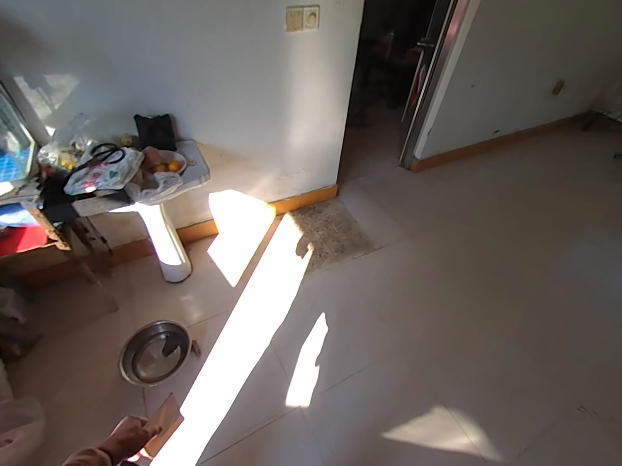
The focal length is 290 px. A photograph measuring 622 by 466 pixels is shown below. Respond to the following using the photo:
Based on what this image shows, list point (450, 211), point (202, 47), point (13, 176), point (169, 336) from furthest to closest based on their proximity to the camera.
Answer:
point (450, 211), point (169, 336), point (202, 47), point (13, 176)

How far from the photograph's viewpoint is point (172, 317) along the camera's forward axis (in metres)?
1.70

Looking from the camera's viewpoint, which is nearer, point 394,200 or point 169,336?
point 169,336

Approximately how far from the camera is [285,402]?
1368 millimetres

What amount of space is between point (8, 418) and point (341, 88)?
2286 millimetres

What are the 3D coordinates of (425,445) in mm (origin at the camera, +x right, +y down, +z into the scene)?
(504, 934, 1273)

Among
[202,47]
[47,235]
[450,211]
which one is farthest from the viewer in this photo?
[450,211]

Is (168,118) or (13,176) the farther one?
(168,118)

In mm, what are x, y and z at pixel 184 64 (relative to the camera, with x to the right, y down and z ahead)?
(-617, -819, 1410)

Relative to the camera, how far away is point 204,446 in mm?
1241

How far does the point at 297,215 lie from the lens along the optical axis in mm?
2378

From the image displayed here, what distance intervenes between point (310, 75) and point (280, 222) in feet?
3.48

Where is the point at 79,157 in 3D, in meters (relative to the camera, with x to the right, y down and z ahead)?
(-0.956, -0.311, 1.196)

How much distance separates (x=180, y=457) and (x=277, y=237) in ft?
4.45

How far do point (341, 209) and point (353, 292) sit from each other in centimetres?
88.0

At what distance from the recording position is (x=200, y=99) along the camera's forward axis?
1.50 meters

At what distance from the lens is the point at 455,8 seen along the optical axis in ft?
6.75

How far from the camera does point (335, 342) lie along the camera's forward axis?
5.178 ft

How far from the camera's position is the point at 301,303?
176.4 centimetres

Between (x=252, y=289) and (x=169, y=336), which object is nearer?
(x=169, y=336)

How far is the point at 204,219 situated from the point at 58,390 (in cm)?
116.2

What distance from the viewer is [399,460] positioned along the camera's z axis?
125.6 centimetres

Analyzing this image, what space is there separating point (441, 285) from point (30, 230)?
189.5cm
